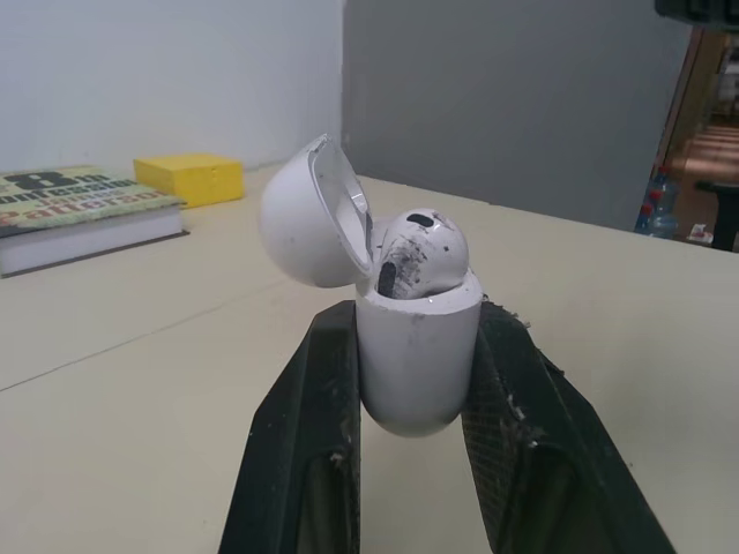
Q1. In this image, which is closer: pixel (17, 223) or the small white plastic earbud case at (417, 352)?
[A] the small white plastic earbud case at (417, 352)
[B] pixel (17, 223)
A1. A

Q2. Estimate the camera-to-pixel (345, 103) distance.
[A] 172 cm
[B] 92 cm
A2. B

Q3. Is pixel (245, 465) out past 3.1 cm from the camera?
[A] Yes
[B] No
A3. A

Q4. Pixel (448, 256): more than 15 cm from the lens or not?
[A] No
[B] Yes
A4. A

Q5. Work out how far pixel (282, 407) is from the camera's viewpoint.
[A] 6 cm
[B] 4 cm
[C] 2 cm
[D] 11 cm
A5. A

